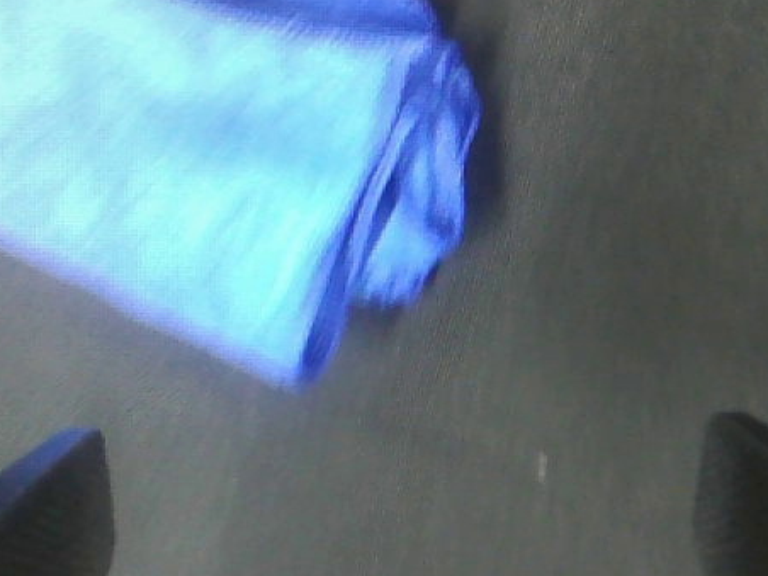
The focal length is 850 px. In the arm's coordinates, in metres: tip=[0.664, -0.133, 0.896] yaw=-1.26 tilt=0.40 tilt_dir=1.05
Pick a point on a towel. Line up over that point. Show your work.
Towel: pixel (192, 124)
Spot straight below the gripper: (513, 333)
Error right in the picture ≈ -0.088 m
Error up in the picture ≈ 0.062 m
Picture right, in the arm's axes = (cos(yaw), sin(yaw)) = (cos(-1.26), sin(-1.26)) = (0.306, -0.952)
Picture up, in the arm's axes = (-sin(yaw), cos(yaw)) = (0.952, 0.306)
Move = error right × picture right + error up × picture up = -0.088 × (0.306, -0.952) + 0.062 × (0.952, 0.306) = (0.032, 0.103) m
Goal = tip + move = (0.664, -0.133) + (0.032, 0.103) = (0.696, -0.030) m
Length of the move = √(0.032² + 0.103²) = 0.108 m
Lined up before moving (within 0.02 m)? 0.108 ≥ 0.02, so no
